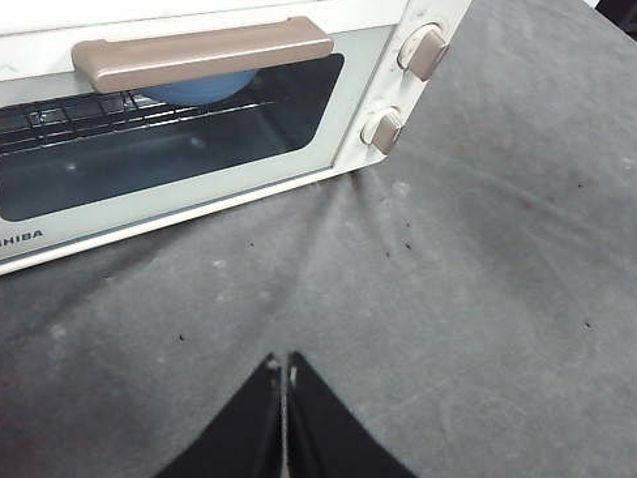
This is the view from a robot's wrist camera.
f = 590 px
What's the sideways correction so the jaws line up with the bar handle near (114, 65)? [centimeters]
7.6cm to the left

Determine the axial distance between the fingertips and the bar handle. [centimeters]
16.0cm

